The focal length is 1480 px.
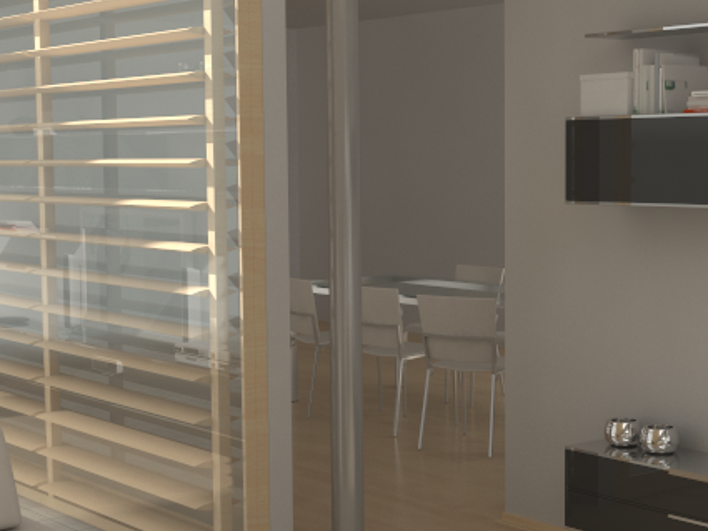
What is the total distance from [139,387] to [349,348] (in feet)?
2.77

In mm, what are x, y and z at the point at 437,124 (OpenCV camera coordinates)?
(692, -1171, 12230)

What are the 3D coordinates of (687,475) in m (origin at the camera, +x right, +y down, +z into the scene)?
(1.12, 0.71, 4.93)

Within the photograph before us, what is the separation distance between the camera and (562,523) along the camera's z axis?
5856 millimetres

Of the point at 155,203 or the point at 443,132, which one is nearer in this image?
the point at 155,203

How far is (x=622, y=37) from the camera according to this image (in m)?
5.35

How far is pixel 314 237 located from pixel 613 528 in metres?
8.71

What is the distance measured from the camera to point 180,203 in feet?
16.6

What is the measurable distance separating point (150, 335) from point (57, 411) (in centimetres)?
41

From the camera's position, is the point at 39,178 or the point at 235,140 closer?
the point at 39,178

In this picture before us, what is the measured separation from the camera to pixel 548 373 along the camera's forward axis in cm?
587

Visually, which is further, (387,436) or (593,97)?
(387,436)

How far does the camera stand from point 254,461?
5.30m

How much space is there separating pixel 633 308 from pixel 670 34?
102 centimetres

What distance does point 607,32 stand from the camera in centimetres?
525

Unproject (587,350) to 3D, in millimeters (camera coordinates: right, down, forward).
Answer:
(904, 329, 5692)

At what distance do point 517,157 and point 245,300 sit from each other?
1380mm

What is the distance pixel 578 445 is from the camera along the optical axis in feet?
17.7

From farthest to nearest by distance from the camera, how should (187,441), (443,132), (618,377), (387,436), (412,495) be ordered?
(443,132) > (387,436) > (412,495) > (618,377) > (187,441)

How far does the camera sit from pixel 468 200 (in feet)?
39.2

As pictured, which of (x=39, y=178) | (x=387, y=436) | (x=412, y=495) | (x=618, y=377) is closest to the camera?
(x=39, y=178)

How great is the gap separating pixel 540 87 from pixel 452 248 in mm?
6361

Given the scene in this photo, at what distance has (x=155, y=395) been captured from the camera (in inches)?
199
